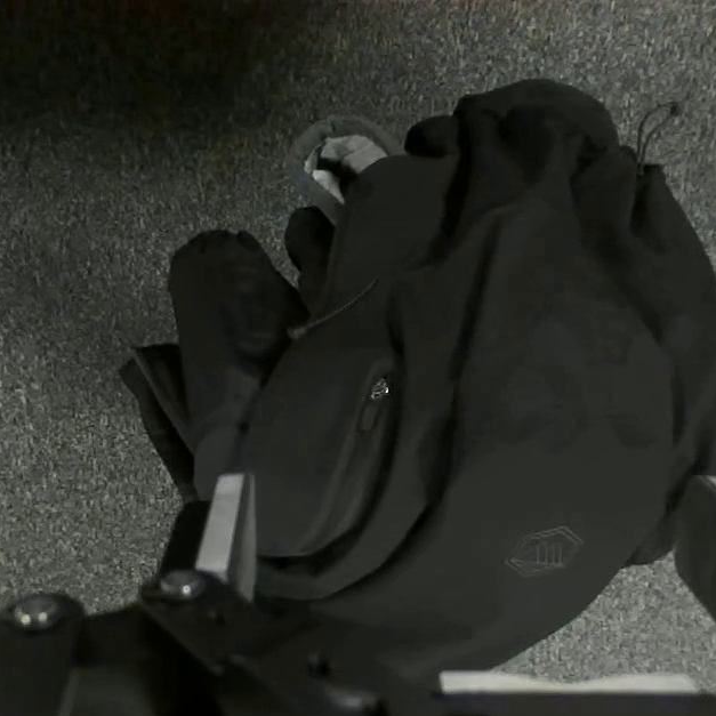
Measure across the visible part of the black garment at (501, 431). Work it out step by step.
Actual size ~ 34.4 cm
Edge pixels: (353, 189), (600, 591)
Size in the image = sqrt((600 - 353)**2 + (591 - 189)**2) = 472 px
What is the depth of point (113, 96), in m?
1.105
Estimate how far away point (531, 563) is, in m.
0.535
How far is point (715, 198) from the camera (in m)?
1.309
